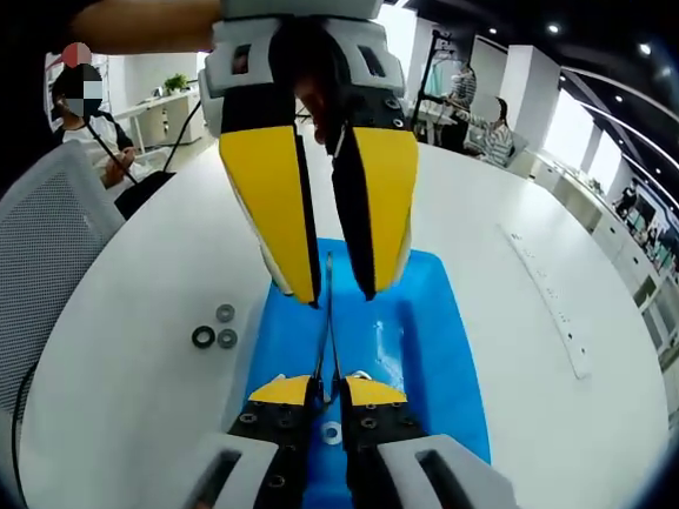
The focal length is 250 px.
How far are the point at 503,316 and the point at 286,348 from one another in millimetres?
220

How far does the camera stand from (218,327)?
0.557 ft

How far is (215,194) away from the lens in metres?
0.316

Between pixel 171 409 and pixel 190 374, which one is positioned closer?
pixel 171 409

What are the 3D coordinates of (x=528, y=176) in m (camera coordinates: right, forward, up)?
(3.097, 3.048, 1.302)

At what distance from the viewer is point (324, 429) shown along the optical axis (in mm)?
124

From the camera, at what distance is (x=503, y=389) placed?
0.155 m

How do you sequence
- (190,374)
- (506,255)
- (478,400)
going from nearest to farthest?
(478,400) → (190,374) → (506,255)

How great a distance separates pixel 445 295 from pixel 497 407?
0.110 meters

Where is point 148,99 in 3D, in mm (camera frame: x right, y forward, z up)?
(-2602, 2169, 2222)

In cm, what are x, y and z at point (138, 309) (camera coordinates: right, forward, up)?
(-17.7, 16.2, -4.7)

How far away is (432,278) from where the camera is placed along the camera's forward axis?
0.184m

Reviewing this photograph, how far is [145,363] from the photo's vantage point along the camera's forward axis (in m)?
0.130

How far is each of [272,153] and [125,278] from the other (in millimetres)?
238

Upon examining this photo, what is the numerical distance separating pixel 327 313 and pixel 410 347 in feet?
0.231

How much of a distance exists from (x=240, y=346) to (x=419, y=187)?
1.268 ft

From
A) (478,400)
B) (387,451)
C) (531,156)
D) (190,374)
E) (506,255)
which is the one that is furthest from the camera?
(531,156)

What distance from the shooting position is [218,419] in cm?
11.9

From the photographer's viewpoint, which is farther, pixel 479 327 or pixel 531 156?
pixel 531 156

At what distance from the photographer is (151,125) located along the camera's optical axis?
2435mm

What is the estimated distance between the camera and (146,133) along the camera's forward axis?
245.3 cm

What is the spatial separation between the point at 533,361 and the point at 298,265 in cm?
26.0

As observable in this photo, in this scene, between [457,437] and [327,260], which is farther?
[327,260]
